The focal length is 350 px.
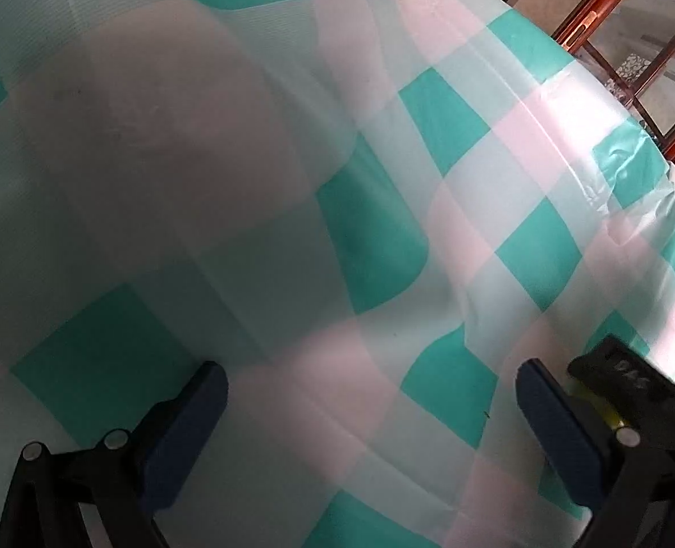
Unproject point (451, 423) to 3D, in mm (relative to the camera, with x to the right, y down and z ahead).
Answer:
(55, 76, 158)

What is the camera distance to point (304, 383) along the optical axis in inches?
5.28

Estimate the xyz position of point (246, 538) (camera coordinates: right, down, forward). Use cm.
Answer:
(-3.3, 8.8, 9.1)

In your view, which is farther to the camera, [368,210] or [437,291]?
[437,291]

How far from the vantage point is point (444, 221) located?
188 millimetres

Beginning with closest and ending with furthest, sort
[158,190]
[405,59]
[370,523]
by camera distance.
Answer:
[158,190], [370,523], [405,59]

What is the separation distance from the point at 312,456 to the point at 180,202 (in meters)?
0.100

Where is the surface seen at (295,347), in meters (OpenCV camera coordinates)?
(-0.016, 0.027, 0.126)

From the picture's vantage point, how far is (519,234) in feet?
0.671

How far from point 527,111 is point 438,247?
127 millimetres

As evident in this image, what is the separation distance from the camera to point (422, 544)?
0.365 feet

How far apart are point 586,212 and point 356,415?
8.39 inches

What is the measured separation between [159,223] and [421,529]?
5.78 inches

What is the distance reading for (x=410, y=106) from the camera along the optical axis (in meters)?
0.172

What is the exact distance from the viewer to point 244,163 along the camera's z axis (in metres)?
0.078

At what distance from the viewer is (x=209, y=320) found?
0.323ft

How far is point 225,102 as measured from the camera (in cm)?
7.1

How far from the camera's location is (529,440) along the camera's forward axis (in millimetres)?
173

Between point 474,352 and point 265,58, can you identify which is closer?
point 265,58

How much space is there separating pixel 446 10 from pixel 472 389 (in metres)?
0.249

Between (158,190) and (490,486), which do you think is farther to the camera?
(490,486)

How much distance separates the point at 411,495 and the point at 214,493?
0.264 feet

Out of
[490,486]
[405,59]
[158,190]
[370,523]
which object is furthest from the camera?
[405,59]
